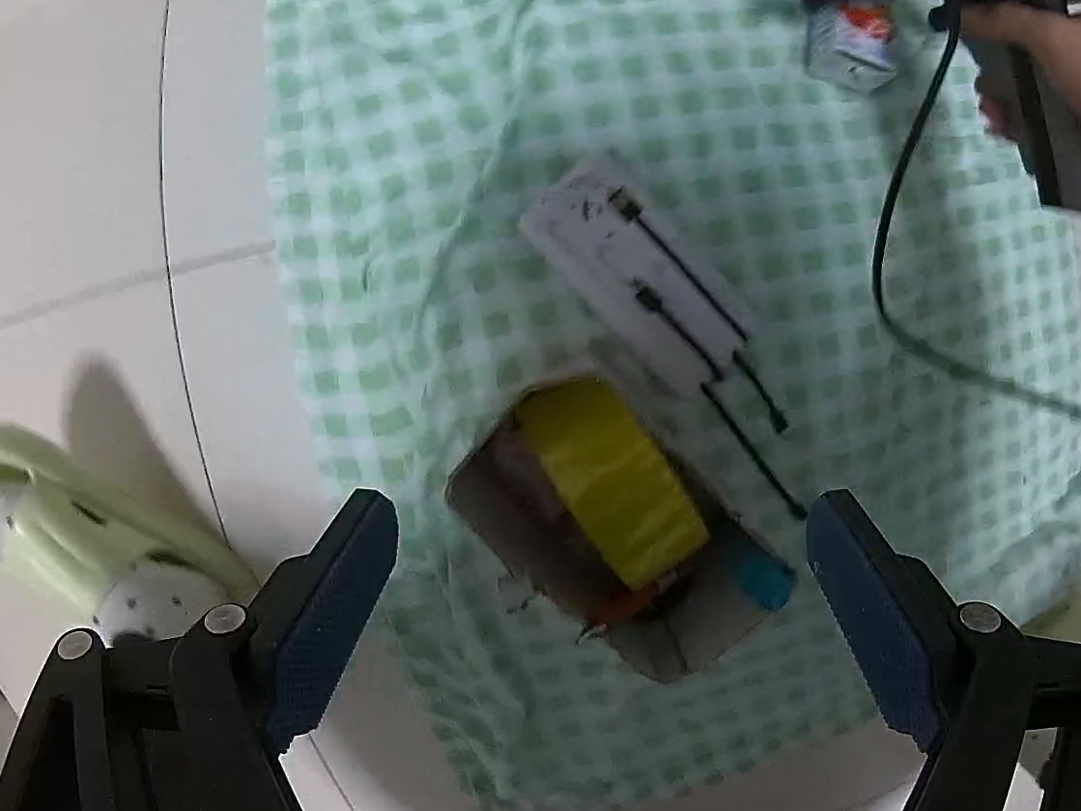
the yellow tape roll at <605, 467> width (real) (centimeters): 4.1
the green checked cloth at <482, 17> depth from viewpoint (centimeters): 29.7
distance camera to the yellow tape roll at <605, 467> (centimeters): 22.6
